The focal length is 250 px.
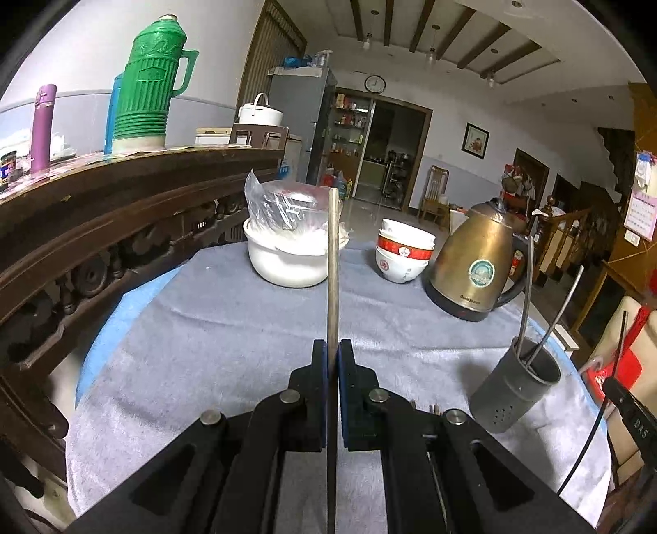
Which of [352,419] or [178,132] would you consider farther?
[178,132]

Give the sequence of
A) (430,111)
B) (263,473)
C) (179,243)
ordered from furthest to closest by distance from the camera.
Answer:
(430,111) → (179,243) → (263,473)

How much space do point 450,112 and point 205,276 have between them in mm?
4817

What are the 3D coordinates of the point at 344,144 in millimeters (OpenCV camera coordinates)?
(307, -2459, 4057)

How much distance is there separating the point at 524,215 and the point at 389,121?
10.694ft

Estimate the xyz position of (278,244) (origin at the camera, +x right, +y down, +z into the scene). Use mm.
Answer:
(-71, -54, 358)

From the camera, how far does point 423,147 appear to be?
148.79 inches

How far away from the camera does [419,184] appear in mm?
4100

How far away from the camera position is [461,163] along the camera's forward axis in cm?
374.8

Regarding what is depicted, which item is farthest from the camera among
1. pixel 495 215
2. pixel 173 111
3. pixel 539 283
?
pixel 539 283

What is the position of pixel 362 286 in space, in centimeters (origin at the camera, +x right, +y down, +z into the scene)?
(6.4, 0.9, 46.5)

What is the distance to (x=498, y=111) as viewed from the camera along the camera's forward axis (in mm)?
3037

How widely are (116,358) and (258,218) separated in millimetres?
281

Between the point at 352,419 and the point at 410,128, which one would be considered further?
the point at 410,128

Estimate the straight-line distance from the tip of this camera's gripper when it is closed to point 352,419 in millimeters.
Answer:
63

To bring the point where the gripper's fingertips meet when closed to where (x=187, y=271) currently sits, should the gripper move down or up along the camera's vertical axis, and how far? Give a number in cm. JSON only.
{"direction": "up", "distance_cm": 5.2}

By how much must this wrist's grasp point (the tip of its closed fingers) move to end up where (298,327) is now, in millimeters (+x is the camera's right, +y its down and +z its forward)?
(-39, 26, 206)

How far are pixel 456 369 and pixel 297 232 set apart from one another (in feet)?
1.00

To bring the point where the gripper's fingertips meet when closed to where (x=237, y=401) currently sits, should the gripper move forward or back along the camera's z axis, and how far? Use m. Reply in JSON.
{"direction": "forward", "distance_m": 0.088}

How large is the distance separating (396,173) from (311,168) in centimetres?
236.7

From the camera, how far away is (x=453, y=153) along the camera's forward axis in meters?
3.71

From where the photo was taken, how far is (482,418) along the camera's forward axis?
22.7cm

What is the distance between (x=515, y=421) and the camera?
207 millimetres

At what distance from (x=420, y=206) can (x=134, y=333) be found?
182.33 inches

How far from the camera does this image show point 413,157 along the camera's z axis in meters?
4.13

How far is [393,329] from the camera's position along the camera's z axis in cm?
37.0

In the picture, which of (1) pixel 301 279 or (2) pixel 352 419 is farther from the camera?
(1) pixel 301 279
